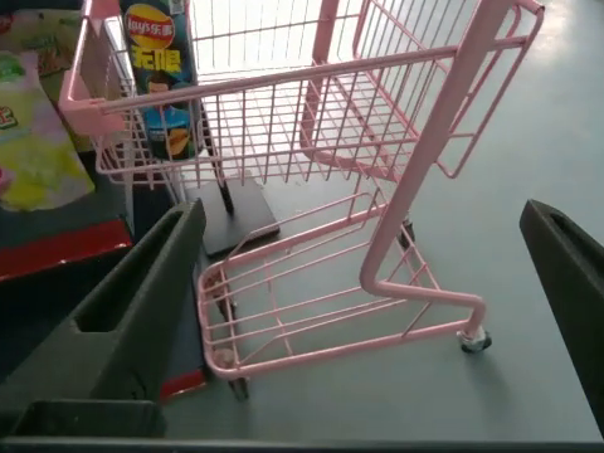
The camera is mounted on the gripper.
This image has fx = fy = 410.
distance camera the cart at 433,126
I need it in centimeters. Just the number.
43.8
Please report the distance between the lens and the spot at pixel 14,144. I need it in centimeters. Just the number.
54.7
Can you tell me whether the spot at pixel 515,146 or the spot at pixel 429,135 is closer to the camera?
spot at pixel 429,135
